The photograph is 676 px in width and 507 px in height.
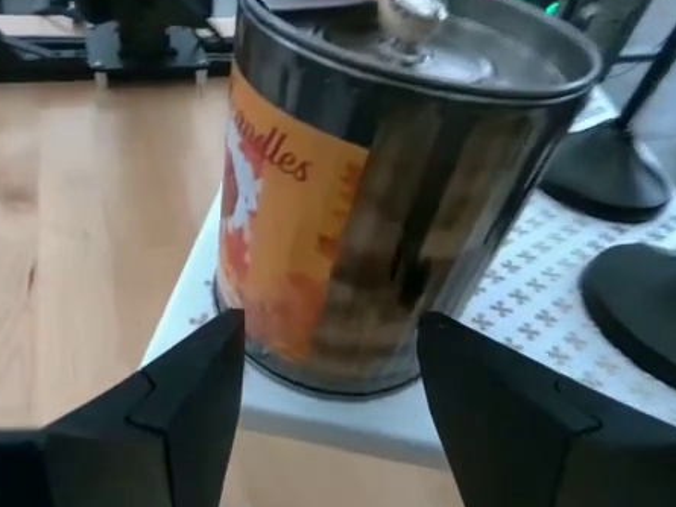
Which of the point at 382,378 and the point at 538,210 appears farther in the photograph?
the point at 538,210

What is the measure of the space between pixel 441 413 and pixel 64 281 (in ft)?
0.95

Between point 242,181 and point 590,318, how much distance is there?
0.14 m

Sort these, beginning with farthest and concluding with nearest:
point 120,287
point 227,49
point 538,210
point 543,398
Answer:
point 227,49
point 120,287
point 538,210
point 543,398

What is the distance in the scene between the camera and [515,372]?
7.8cm

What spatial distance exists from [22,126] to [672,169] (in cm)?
291.3

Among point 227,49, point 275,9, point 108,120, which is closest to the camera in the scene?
point 275,9

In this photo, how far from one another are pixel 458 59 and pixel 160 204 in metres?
0.32

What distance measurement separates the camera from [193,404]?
2.65 inches

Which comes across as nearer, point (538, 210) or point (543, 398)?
point (543, 398)

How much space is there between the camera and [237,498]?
0.777 feet

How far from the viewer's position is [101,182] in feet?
1.26

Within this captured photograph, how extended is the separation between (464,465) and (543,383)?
24mm

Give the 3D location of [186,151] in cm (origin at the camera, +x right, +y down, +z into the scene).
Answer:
(-14.0, -9.4, 44.0)

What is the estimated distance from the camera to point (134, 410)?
61mm

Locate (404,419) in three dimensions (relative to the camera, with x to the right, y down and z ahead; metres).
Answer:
(0.018, 0.045, 0.136)

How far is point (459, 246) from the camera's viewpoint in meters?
0.11

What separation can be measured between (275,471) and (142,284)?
0.495 feet

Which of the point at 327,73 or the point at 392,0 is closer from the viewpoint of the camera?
the point at 327,73

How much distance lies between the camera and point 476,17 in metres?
0.12

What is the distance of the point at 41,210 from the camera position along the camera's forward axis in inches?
13.79

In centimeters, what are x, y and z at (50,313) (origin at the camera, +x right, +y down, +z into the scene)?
(-17.7, 3.7, 28.8)

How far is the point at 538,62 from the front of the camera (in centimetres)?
11.4
